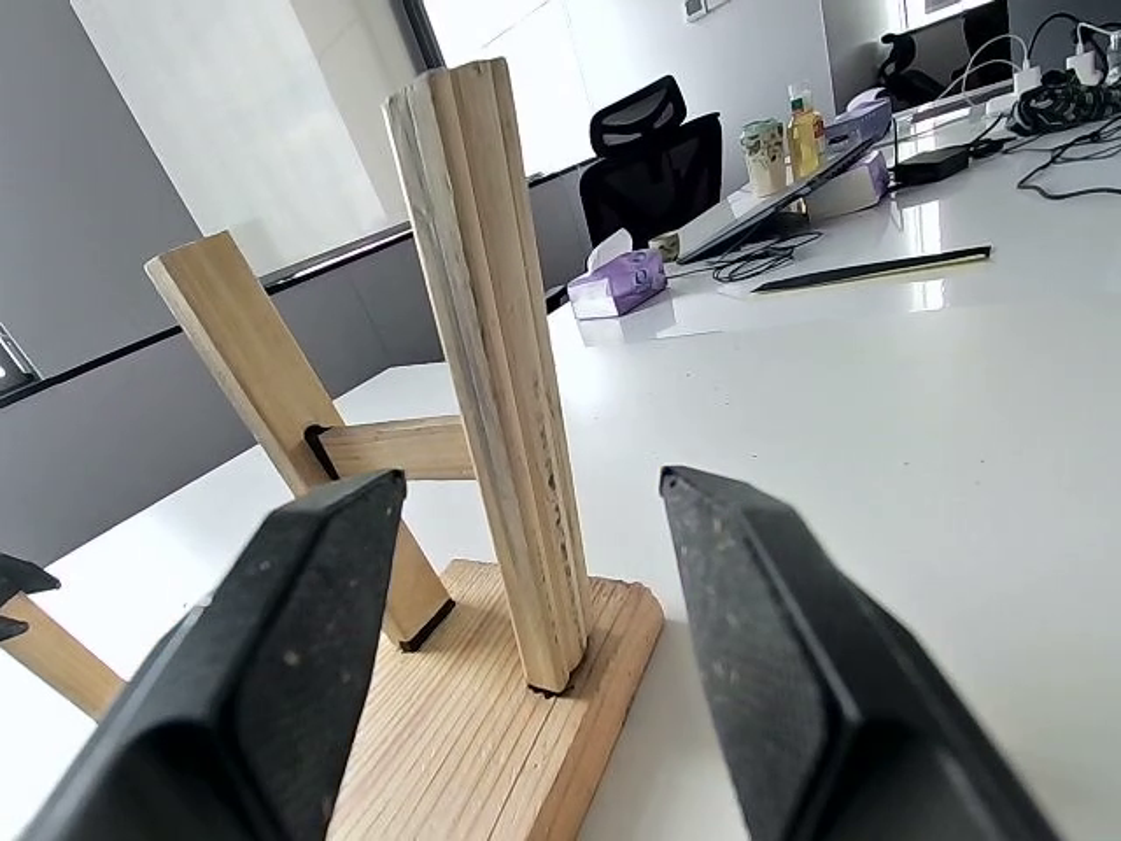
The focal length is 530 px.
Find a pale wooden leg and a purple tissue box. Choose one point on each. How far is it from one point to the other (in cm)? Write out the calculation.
Pale wooden leg: pixel (452, 123), depth ≈ 13.2 cm
Purple tissue box: pixel (605, 293), depth ≈ 77.2 cm
Gap across the image ≈ 18.4 cm
Depth gap = 77.2 − 13.2 = 64.0 cm
Total distance = √(gap across the image² + depth gap²) = √(18.4² + 64.0²) = 66.6 cm
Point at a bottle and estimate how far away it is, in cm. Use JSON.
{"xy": [808, 127], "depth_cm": 103.8}
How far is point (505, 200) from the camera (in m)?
0.149
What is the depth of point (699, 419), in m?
0.421
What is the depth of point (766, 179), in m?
1.145
